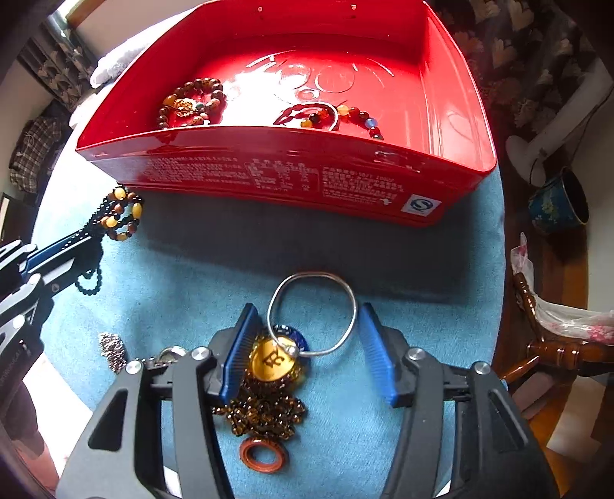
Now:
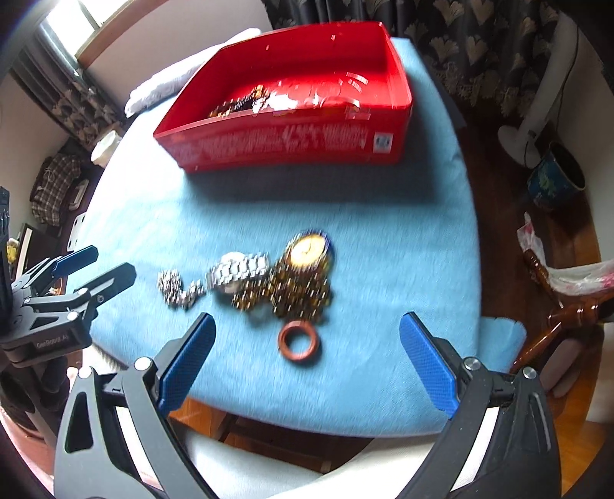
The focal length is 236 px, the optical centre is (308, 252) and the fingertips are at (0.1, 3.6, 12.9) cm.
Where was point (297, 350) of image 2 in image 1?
[261, 460]
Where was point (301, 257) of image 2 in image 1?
[265, 369]
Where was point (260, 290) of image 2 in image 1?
[214, 408]
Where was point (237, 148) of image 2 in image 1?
[181, 174]
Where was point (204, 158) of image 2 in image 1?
[142, 178]
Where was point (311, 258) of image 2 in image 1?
[279, 373]
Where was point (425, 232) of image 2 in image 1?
[441, 345]
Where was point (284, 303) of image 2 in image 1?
[246, 423]
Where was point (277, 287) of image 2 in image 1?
[235, 408]
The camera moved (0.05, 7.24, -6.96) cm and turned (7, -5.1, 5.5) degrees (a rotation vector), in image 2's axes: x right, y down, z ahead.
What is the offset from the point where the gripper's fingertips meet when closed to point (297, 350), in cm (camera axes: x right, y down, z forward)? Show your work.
Match in image 1: (261, 460)
Lens distortion: too large to triangulate
Depth by eye ≈ 15.7 cm
Right of the camera ≈ -0.8 cm
Down from the camera ≈ 7.0 cm
From the fingertips = (right, down, depth) - fingertips = (-0.8, 7.0, 15.7) - (0.1, 3.6, 12.9) = (-0.9, 3.4, 2.8) cm
Between the fingers? no
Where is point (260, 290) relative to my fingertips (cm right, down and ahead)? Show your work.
Match in image 1: (214, 408)
Lens distortion: too large to triangulate
Depth by eye ≈ 16.2 cm
Right of the camera = (x - centre x) · depth / focal length = (260 - 308) · 16.2 / 236 = -3.3 cm
Down from the camera = (y - centre y) · depth / focal length = (290 - 252) · 16.2 / 236 = 2.6 cm
From the fingertips = (right, down, depth) - fingertips = (-3.3, 2.6, 16.2) - (0.1, 3.6, 12.9) = (-3.4, -1.0, 3.3) cm
Between the fingers? no
